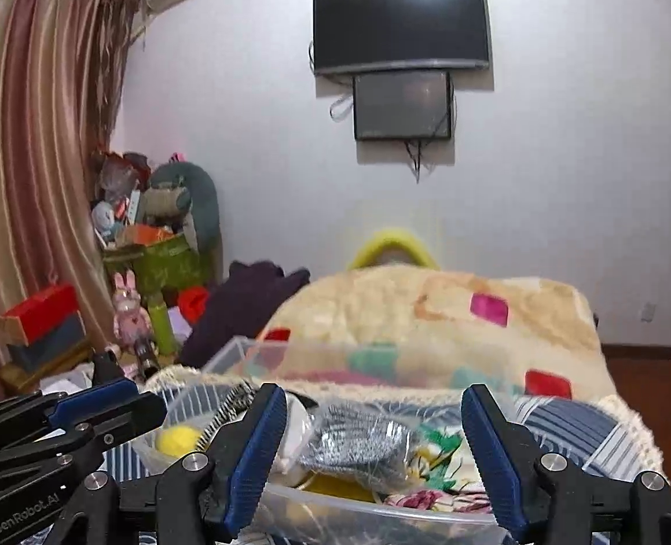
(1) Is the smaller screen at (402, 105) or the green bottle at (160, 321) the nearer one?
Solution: the green bottle
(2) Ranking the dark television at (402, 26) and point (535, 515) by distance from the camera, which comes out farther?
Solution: the dark television at (402, 26)
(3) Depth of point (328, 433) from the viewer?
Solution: 214mm
